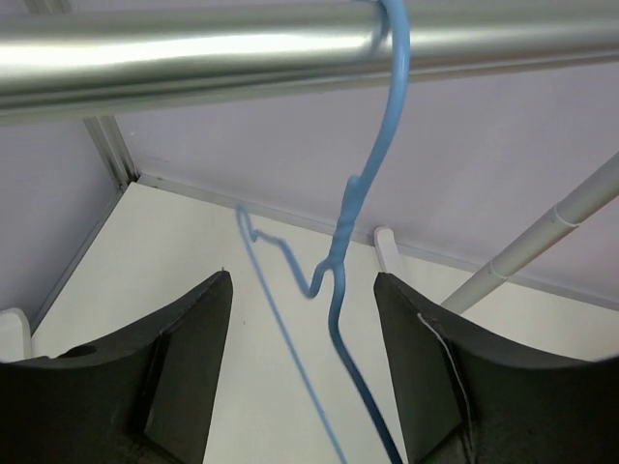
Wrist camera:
[request] How far should the hand move laterally to line up with the rail @ 174,53? Reply in plain English.
[reply] To be in line with the rail @ 174,53, the fingertips should slide 1.0 inches to the left.
